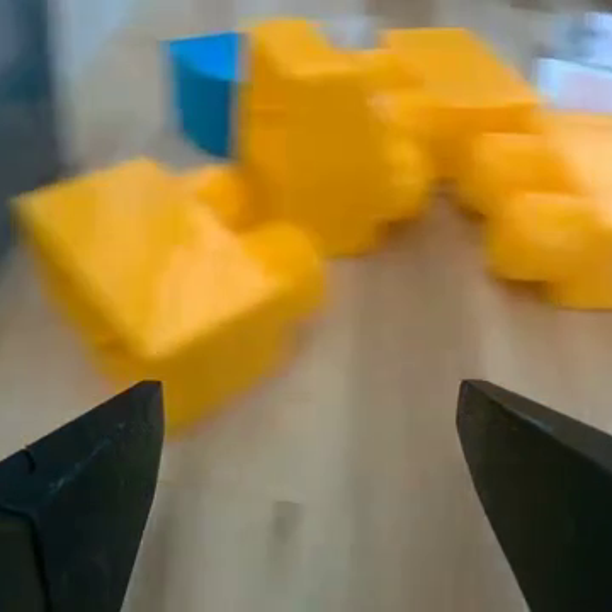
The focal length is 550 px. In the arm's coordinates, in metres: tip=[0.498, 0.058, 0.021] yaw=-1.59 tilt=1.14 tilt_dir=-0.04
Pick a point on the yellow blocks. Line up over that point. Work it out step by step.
Yellow blocks: pixel (233, 255)
Where the gripper would land: (308, 474)
Error right in the image: about -0.019 m
Error up in the image: about 0.038 m
Image right, in the arm's axes = (cos(yaw), sin(yaw)) = (cos(-1.59), sin(-1.59)) = (-0.019, -1.000)
Image up, in the arm's axes = (-sin(yaw), cos(yaw)) = (1.000, -0.019)
Move = error right * image right + error up * image up = -0.019 * (-0.019, -1.000) + 0.038 * (1.000, -0.019) = (0.038, 0.018) m
Goal = tip + move = (0.498, 0.058) + (0.038, 0.018) = (0.536, 0.076) m
Distance to move = sqrt(0.038^2 + 0.018^2) = 0.042 m
Lined up before moving (within 0.02 m)? 0.042 >= 0.02, so no
